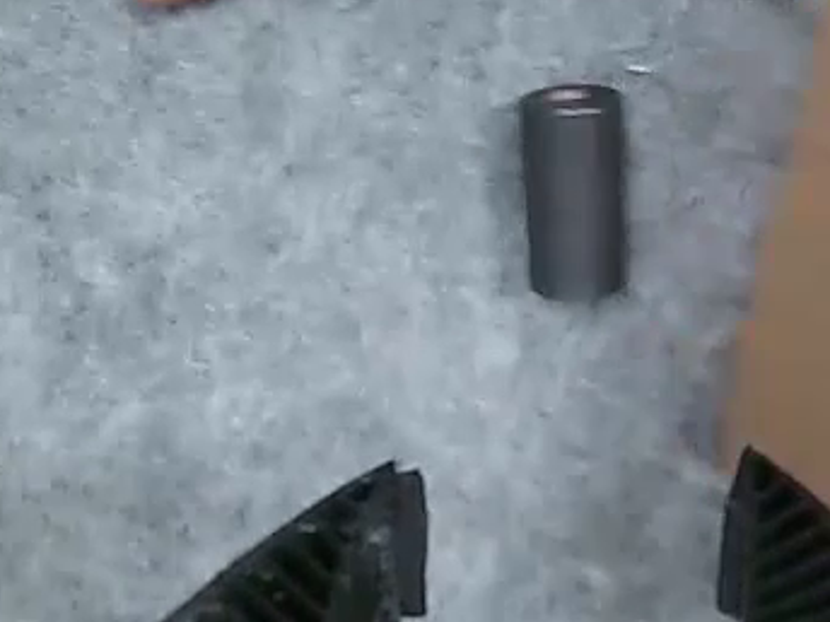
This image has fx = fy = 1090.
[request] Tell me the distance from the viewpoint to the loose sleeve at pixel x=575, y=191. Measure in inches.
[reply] 7.3
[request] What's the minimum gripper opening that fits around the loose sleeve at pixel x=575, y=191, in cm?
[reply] 1.8
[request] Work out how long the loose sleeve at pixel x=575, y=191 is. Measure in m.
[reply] 0.038
